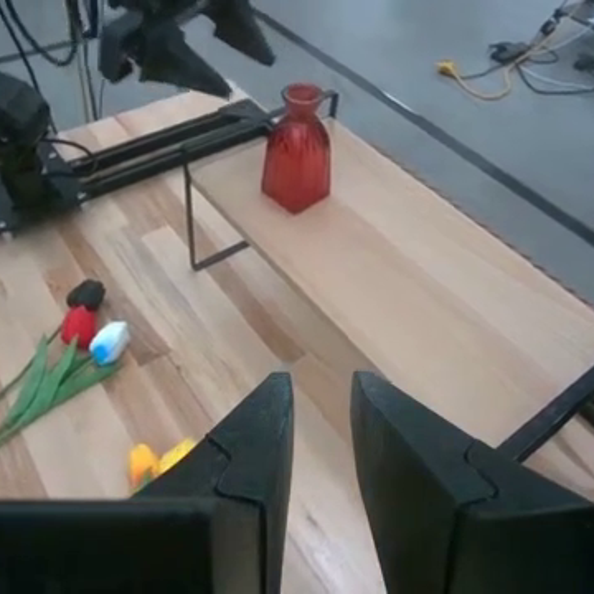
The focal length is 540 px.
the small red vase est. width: 2.3 inches
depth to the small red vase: 19.7 inches
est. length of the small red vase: 4.5 inches
